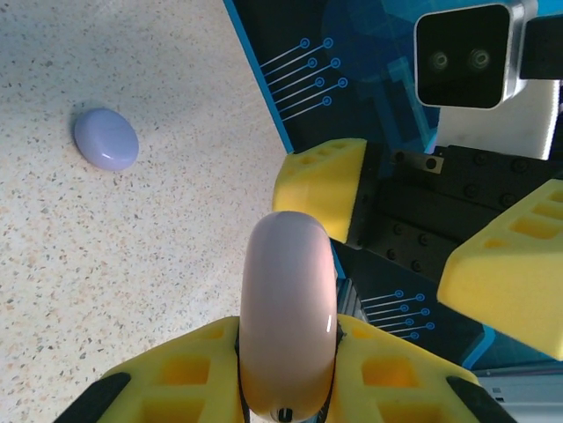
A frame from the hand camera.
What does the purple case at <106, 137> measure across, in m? The purple case at <106, 137>: about 0.045 m.
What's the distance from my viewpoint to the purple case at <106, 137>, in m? Somewhere near 0.253 m.
